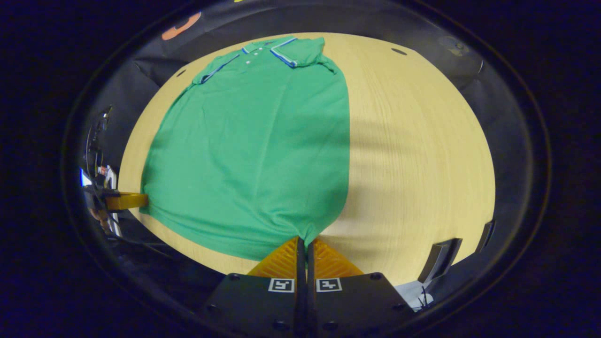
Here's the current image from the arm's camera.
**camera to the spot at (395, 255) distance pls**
4.6 in.

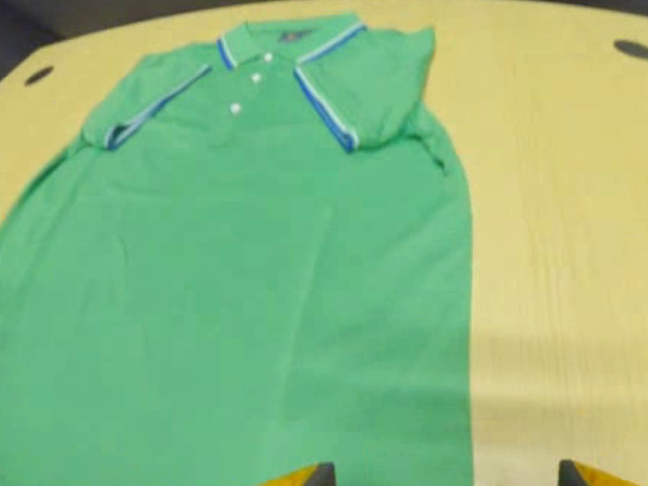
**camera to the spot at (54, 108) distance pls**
20.4 in.

